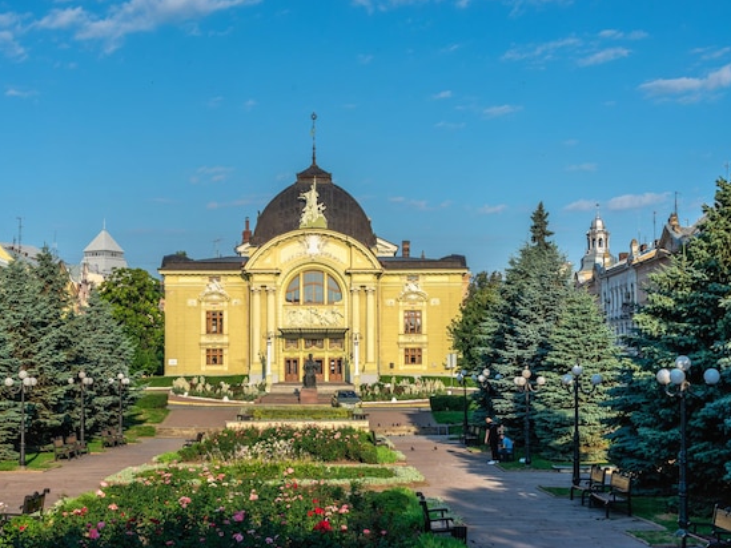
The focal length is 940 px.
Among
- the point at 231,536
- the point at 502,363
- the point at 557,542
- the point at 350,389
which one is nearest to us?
the point at 231,536

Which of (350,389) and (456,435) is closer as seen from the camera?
(456,435)

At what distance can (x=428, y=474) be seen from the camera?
26.2 meters

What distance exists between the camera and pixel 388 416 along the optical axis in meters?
47.4

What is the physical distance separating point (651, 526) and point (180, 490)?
860 cm

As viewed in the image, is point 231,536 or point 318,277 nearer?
point 231,536

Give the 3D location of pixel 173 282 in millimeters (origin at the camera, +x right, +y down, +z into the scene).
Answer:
(-14009, 633, 68666)

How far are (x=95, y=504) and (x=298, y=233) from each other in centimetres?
5125

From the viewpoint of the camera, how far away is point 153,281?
3001 inches

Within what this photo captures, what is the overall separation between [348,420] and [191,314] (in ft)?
119

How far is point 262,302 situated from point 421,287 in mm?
11542

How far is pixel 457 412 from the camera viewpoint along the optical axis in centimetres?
4843

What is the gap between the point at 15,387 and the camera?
2862cm

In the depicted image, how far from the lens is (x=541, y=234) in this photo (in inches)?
1968

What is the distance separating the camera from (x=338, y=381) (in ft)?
220

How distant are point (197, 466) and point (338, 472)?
13.3ft

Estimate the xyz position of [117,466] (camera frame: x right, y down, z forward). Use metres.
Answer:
(-7.37, 5.73, 27.94)

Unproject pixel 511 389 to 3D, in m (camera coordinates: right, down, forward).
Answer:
(5.28, 4.15, 34.15)

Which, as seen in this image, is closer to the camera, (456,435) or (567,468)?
(567,468)

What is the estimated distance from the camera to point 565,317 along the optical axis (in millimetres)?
30970

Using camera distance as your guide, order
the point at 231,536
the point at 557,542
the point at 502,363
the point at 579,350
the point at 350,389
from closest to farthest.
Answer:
the point at 231,536
the point at 557,542
the point at 579,350
the point at 502,363
the point at 350,389

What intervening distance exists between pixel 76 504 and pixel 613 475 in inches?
427

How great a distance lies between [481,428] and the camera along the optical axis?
119ft
